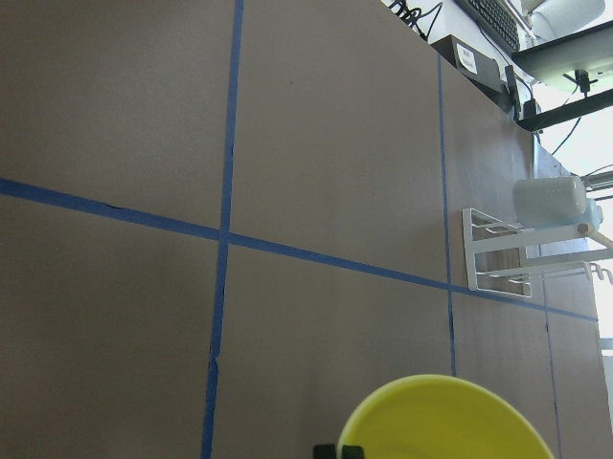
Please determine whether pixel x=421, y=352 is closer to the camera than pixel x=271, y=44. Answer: no
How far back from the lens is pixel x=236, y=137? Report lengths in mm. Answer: 414
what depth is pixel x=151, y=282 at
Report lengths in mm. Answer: 334
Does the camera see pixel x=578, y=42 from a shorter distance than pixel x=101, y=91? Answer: no
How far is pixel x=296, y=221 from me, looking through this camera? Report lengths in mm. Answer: 452
